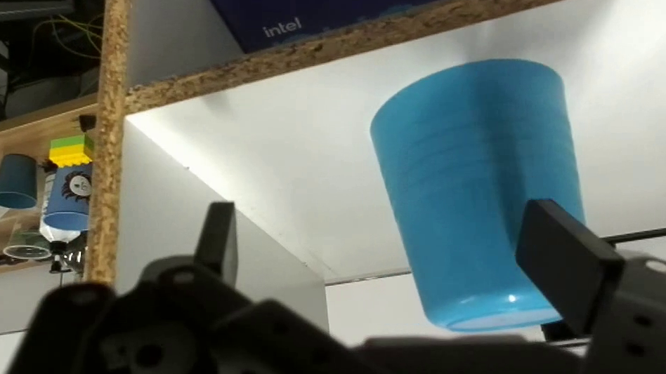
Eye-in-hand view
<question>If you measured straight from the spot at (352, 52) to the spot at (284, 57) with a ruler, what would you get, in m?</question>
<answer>roughly 0.026 m</answer>
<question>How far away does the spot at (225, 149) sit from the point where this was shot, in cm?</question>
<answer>It's about 23.3 cm away.</answer>
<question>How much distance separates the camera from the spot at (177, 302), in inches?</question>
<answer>That's 3.9 in.</answer>
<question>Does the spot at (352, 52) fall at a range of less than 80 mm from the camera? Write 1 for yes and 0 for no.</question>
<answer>0</answer>
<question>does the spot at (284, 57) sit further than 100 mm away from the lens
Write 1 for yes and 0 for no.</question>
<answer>1</answer>
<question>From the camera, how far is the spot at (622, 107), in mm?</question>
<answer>234 mm from the camera.</answer>
